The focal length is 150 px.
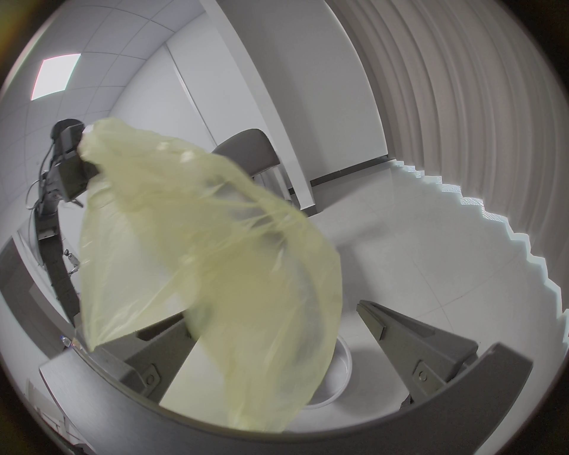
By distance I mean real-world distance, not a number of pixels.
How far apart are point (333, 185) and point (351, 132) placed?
0.686 metres

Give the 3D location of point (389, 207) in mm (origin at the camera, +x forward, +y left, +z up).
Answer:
(1003, -786, 152)

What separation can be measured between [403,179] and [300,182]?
1.013m

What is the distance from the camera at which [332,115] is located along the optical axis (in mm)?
1482

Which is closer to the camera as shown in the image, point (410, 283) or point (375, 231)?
point (410, 283)

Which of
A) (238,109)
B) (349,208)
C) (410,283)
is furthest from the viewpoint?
(238,109)

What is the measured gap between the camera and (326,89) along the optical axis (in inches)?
52.35

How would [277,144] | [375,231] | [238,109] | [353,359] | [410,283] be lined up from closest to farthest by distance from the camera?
[353,359], [410,283], [375,231], [277,144], [238,109]

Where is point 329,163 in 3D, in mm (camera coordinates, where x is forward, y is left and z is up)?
(1796, -563, 813)

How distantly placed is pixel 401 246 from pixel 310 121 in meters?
1.605

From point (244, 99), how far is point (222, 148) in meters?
1.395

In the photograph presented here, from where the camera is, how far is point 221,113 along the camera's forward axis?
60.65 inches

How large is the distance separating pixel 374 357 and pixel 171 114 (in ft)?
9.754

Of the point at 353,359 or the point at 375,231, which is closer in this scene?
the point at 353,359

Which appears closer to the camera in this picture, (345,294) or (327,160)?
(345,294)

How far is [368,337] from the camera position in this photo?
0.462m

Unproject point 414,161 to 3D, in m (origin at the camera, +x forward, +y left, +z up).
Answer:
(1.173, -1.295, 0.663)

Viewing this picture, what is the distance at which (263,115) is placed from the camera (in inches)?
37.54

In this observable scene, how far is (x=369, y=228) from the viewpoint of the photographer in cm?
94.1

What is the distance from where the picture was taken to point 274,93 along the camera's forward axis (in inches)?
54.15

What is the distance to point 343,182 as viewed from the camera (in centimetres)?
169.8

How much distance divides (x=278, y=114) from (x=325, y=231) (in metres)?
0.926

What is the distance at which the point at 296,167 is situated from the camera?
3.873 ft
